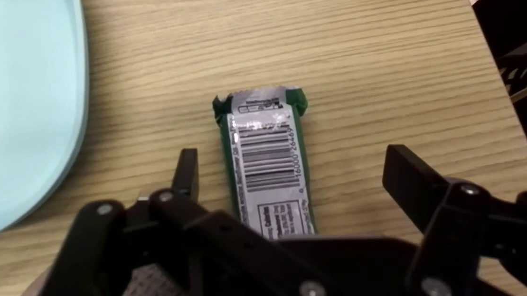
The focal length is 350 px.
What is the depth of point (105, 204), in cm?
10.9
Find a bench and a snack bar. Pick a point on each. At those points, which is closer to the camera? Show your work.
Bench: pixel (223, 40), depth ≈ 20.8 cm
Snack bar: pixel (268, 163), depth ≈ 16.4 cm
Comparison: 16.4 < 20.8
Closer: snack bar
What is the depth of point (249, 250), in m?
0.08
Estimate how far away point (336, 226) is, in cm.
18.0
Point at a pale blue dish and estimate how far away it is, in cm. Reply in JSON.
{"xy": [79, 73], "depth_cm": 16.9}
